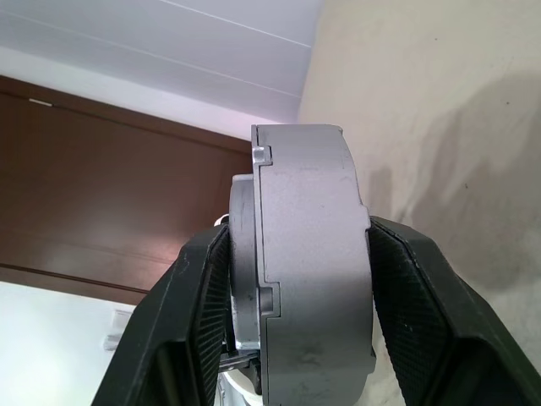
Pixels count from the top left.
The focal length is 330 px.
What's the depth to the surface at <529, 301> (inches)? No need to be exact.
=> About 5 inches.
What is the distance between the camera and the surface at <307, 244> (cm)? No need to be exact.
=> Close to 8 centimeters.
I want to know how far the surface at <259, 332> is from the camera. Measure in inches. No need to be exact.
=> Roughly 3 inches from the viewpoint.
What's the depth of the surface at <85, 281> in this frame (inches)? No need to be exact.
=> Depth: 40 inches.
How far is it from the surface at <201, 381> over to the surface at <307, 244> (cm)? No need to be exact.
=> About 4 centimeters apart.
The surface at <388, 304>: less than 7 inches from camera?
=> Yes.
